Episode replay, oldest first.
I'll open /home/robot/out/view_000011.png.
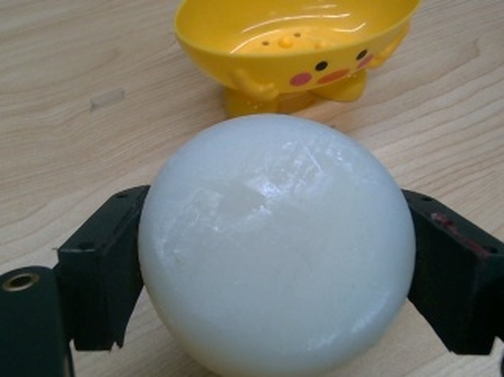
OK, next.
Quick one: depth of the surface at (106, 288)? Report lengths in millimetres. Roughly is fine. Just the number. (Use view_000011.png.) 67
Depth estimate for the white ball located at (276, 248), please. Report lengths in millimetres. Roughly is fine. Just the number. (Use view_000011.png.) 72
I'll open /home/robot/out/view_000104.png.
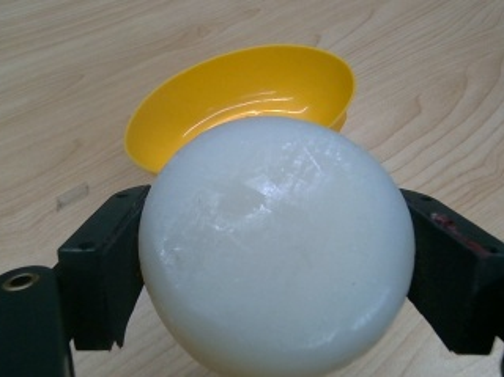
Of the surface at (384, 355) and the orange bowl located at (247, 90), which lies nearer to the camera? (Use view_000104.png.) surface at (384, 355)
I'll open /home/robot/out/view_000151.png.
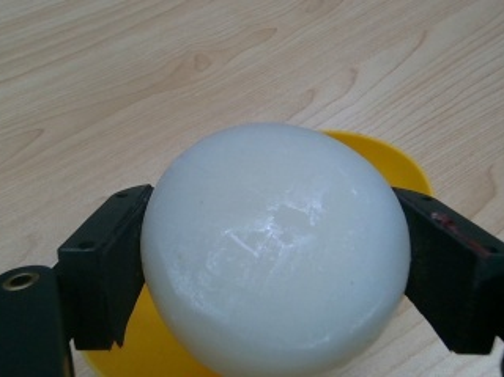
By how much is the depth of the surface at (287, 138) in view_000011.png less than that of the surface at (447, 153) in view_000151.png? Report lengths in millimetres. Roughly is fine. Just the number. 116
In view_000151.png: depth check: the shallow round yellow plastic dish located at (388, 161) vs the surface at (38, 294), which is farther shallow round yellow plastic dish located at (388, 161)
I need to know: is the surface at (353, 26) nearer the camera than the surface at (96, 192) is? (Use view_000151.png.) Nope.
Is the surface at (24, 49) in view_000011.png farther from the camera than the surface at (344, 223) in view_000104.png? Yep.
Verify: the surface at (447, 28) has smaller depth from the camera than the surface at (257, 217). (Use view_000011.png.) Nope.
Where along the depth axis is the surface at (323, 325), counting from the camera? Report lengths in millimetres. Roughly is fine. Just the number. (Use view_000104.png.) 67
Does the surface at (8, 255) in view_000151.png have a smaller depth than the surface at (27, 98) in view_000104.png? Yep.
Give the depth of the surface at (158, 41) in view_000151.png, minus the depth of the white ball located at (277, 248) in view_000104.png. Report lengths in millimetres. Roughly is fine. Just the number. 155
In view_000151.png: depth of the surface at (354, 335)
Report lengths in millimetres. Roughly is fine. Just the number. 69
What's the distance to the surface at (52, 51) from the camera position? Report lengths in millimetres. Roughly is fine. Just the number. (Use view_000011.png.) 216
